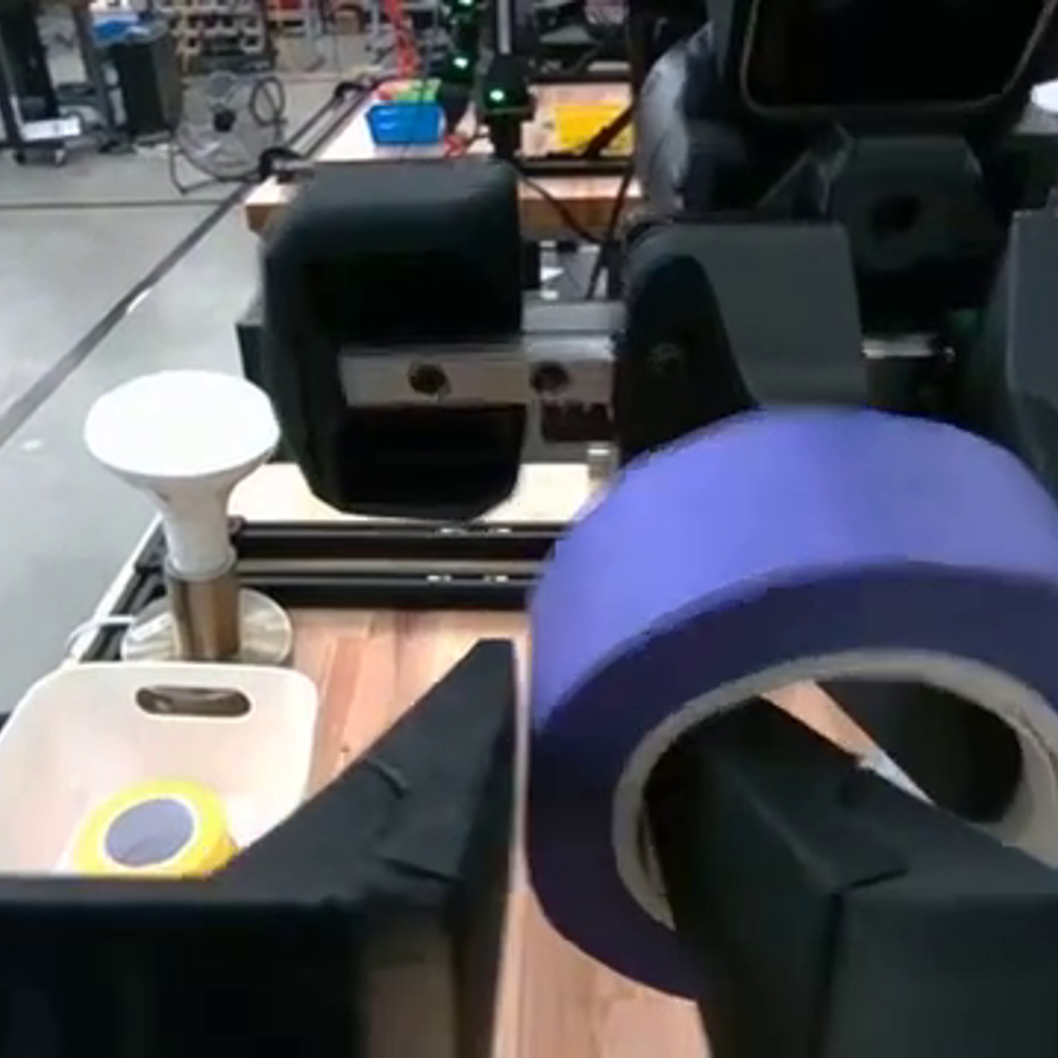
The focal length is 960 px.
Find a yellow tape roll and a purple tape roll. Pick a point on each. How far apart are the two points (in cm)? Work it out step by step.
Yellow tape roll: pixel (154, 833), depth ≈ 41.6 cm
Purple tape roll: pixel (827, 545), depth ≈ 8.4 cm
Offset in the image plane ≈ 22.0 cm
Depth offset = 41.6 − 8.4 = 33.2 cm
Straight-line distance = √(offset in the image plane² + depth offset²) = √(22.0² + 33.2²) = 39.8 cm
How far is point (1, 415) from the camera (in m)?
3.02
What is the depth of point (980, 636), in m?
0.09
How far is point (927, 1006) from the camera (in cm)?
4.8
